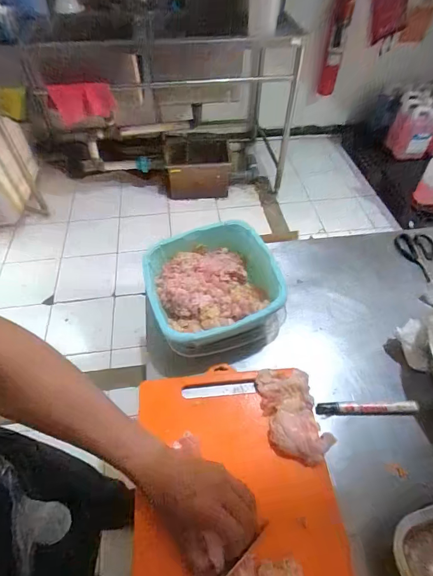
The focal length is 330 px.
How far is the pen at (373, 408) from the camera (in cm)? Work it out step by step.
Edge pixels: (315, 409), (419, 408)
Actual span parallel to the image plane ≈ 14.9 cm
Span in pixels = √((419 - 315)² + (409 - 408)²) = 104 px
Distance = focal length × actual span / span in pixels = 330 × 14.9 / 104 = 47.3 cm
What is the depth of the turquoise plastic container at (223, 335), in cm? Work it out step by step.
Edge pixels: (144, 287), (286, 287)
Actual span parallel to the image plane ≈ 23.3 cm
Span in pixels = 286 - 144 = 142 px
Distance = focal length × actual span / span in pixels = 330 × 23.3 / 142 = 54.1 cm
